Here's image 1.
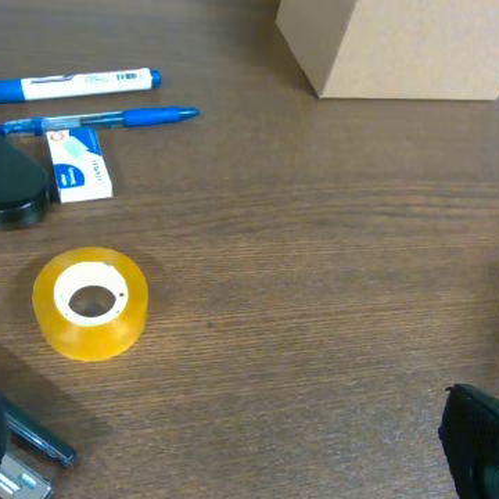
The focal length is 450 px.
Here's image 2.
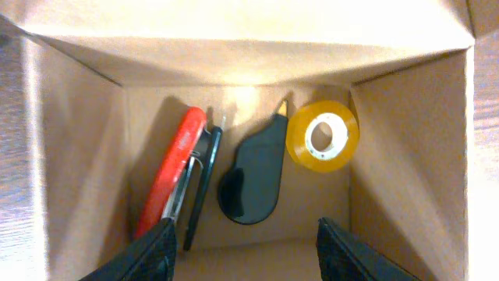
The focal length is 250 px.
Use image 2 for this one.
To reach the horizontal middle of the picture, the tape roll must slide left.
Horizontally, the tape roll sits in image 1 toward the left.
